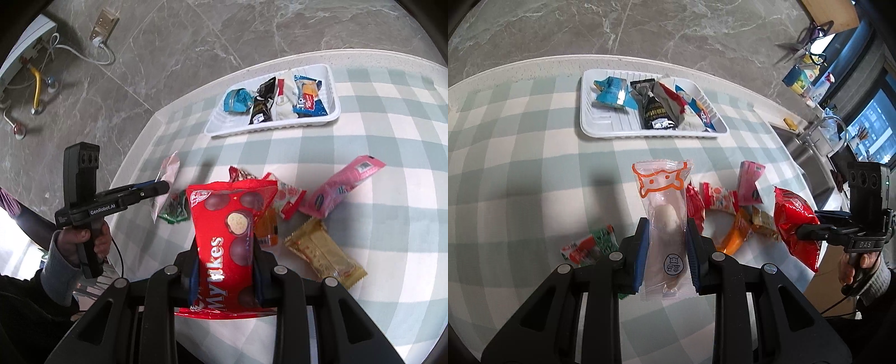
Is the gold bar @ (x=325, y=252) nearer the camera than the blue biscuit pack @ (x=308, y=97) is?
Yes
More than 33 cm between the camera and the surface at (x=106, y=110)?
Yes
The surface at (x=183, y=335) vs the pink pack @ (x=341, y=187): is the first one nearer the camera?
No
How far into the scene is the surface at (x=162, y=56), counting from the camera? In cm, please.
36.6 cm
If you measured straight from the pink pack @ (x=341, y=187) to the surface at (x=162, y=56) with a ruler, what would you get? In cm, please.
55.5 cm
